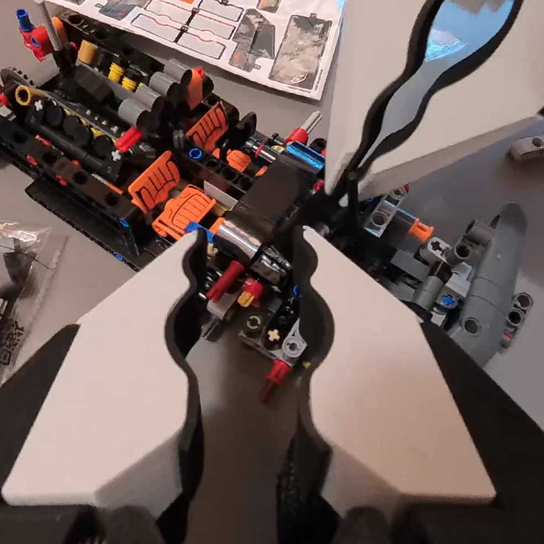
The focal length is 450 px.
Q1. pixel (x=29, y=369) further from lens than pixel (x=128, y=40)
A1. no

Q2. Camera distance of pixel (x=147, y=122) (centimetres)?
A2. 16.0

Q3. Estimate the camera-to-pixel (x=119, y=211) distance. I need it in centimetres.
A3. 16.7

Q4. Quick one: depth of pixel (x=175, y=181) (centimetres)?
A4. 18.0

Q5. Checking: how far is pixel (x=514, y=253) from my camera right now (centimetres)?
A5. 17.3

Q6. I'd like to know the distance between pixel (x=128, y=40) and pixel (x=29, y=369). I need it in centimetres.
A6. 21.6

